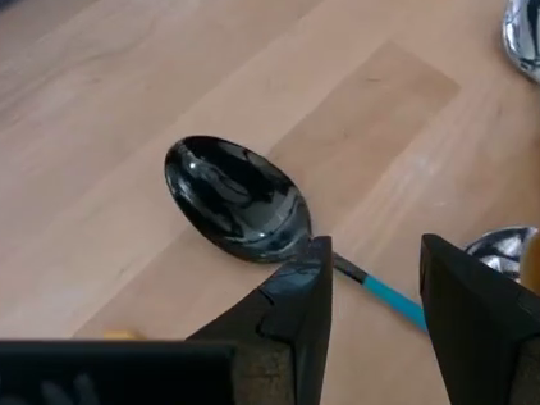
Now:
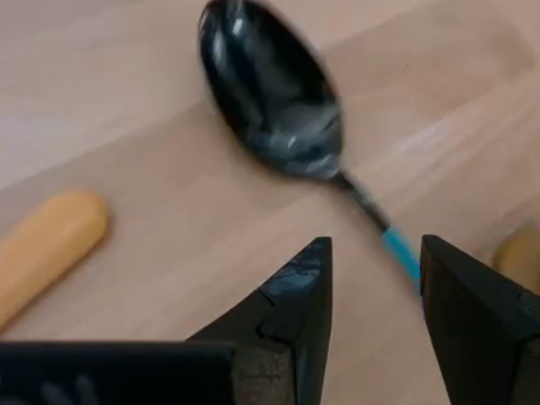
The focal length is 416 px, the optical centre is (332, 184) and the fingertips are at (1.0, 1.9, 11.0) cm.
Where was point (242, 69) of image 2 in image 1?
[205, 194]
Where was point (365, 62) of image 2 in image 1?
[311, 142]
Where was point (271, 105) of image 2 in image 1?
[235, 213]
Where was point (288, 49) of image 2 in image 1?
[233, 167]
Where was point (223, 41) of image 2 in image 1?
[185, 181]
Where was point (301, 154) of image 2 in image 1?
[272, 243]
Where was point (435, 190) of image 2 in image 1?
[401, 230]
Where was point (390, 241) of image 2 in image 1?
[371, 290]
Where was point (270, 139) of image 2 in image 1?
[242, 239]
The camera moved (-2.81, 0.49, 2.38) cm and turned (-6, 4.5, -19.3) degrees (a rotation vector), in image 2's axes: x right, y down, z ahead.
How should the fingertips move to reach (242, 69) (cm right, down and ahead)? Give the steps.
In image 1: (205, 194)
Lens distortion: small
With the camera's turn undone = (205, 194) rotated by (6, -4.5, 19.3) degrees = (179, 101)
Shift in x = 179 − 242 = -63 px
Pixels from centre = 179 − 332 = -153 px
Depth = (focal length × move right − pixels from centre × move ahead) / shift = (416 × (-2.81) − (-153) × 2.38) / (-63) = (-1168.96 − (-364.14)) / (-63) = -804.82 / (-63) = 12.8 cm
Right of the camera = (x − centre x) × depth / focal length = (242 − 332) × 12.8 / 416 = -2.8 cm
Down from the camera = (y − centre y) × depth / focal length = (69 − 184) × 12.8 / 416 = -3.5 cm
Offset = (right, down, depth) − fingertips = (-2.8, -3.5, 12.8) − (1.0, 1.9, 11.0) = (-3.8, -5.4, 1.8) cm
Would closing now pinch that exact spot? no
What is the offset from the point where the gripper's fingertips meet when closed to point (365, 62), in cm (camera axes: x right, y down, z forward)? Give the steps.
In image 1: (311, 142)
Lens distortion: small
With the camera's turn undone = (311, 142) rotated by (6, -4.5, 19.3) degrees = (301, 88)
Shift in x = 301 − 365 = -64 px
Pixels from centre = 301 − 332 = -31 px
Depth = (focal length × move right − pixels from centre × move ahead) / shift = (416 × (-2.81) − (-31) × 2.38) / (-64) = (-1168.96 − (-73.78)) / (-64) = -1095.18 / (-64) = 17.1 cm
Right of the camera = (x − centre x) × depth / focal length = (365 − 332) × 17.1 / 416 = 1.4 cm
Down from the camera = (y − centre y) × depth / focal length = (62 − 184) × 17.1 / 416 = -5.0 cm
Offset = (right, down, depth) − fingertips = (1.4, -5.0, 17.1) − (1.0, 1.9, 11.0) = (0.4, -6.9, 6.1) cm
Would closing now pinch that exact spot? no
